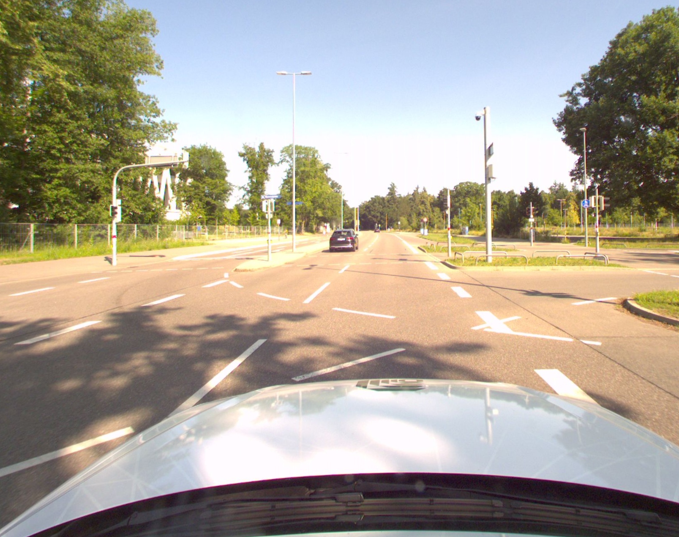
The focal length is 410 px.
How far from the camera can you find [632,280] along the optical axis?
34.7 ft

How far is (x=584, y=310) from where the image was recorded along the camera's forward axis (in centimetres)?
685

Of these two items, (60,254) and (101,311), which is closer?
(101,311)

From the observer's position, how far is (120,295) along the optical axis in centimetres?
1115

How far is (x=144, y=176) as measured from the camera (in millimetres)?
43646

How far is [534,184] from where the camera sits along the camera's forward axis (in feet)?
148

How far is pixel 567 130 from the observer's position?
34.7 meters

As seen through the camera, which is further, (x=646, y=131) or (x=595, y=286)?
(x=646, y=131)

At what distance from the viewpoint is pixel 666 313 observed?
5.95 metres

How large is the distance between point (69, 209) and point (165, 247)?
23.2 ft

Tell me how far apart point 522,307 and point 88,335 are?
7167 mm

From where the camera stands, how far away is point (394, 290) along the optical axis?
10.0 meters

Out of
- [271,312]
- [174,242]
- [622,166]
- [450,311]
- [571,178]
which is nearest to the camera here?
[450,311]

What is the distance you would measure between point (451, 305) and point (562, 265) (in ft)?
27.2

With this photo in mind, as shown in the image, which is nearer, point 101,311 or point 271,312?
point 271,312

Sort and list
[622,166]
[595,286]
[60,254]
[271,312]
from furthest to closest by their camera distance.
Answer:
1. [622,166]
2. [60,254]
3. [595,286]
4. [271,312]

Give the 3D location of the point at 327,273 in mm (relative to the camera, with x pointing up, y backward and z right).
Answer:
(-142, -14331, -318)

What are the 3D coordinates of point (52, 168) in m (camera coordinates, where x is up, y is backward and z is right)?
(7.21, -31.42, -20.34)

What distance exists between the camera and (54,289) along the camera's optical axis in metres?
13.5

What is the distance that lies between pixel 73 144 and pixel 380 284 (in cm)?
3034

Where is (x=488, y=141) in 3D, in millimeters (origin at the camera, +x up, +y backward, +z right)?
(4931, -15135, 5917)

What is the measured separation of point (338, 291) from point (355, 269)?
5.59 meters

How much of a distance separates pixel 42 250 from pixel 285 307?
27.2 metres
